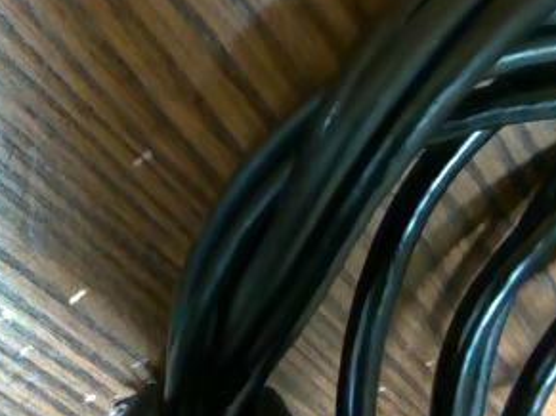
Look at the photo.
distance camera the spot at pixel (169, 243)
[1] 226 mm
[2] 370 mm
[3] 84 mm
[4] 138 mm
3
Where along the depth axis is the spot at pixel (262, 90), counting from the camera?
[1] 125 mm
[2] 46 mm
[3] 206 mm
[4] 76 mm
4
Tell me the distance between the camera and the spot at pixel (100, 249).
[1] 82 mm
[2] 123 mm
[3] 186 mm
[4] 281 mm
1
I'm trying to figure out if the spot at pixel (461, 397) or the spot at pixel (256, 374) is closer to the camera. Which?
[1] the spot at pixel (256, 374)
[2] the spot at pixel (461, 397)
1
